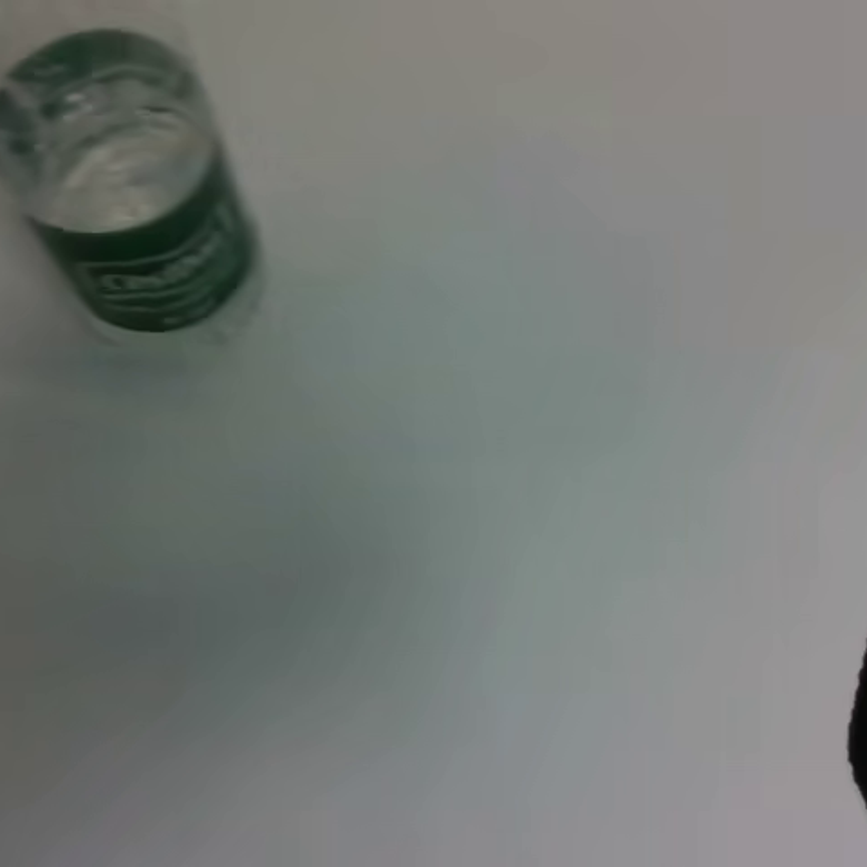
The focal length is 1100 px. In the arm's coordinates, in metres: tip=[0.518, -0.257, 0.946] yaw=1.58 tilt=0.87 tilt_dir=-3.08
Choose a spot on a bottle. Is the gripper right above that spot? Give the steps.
Bottle: at (121, 199)
Where the gripper would land: below the image
Offset right in the image ≈ -0.067 m
Offset up in the image ≈ 0.145 m
Image right, in the arm's axes = (cos(yaw), sin(yaw)) = (cos(1.58), sin(1.58)) = (-0.009, 1.000)
Image up, in the arm's axes = (-sin(yaw), cos(yaw)) = (-1.000, -0.009)
Move = offset right × image right + offset up × image up = -0.067 × (-0.009, 1.000) + 0.145 × (-1.000, -0.009) = (-0.144, -0.068) m
New position = tip + move = (0.518, -0.257) + (-0.144, -0.068) = (0.374, -0.325) m
Length of the move = √((-0.144)² + (-0.068)²) = 0.159 m
Lined up (within 0.02 m)? 0.159 ≥ 0.02, so no
